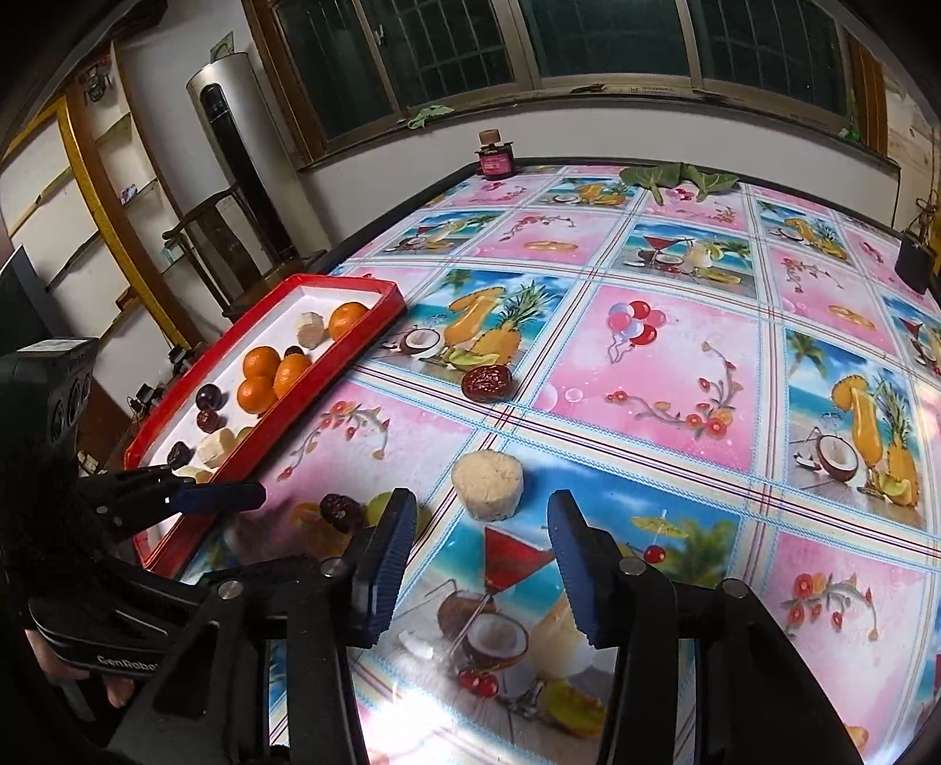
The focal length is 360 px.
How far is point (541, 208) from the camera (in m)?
0.391
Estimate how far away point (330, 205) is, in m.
1.700
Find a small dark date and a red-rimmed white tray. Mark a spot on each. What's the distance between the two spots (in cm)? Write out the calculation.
Small dark date: at (488, 383), depth ≈ 19.7 cm
Red-rimmed white tray: at (279, 312), depth ≈ 37.2 cm
Gap across the image ≈ 26.2 cm
Depth gap = 37.2 - 19.7 = 17.5 cm
Straight-line distance = √(gap across the image² + depth gap²) = √(26.2² + 17.5²) = 31.5 cm
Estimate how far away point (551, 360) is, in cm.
21.6
